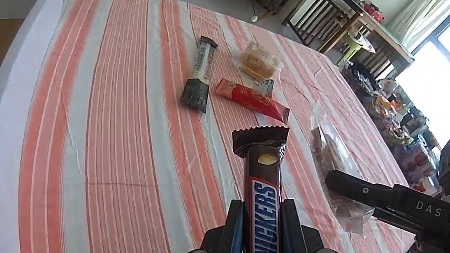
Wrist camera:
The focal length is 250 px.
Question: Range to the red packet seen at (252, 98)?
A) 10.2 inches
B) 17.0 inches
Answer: B

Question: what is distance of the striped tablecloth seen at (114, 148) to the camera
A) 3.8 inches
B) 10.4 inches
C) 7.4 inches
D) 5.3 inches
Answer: B

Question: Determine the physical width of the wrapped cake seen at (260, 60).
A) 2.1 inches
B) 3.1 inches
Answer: B

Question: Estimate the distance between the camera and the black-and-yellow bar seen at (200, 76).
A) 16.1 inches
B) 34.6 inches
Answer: A

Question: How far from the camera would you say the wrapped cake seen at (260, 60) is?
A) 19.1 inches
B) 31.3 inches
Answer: A

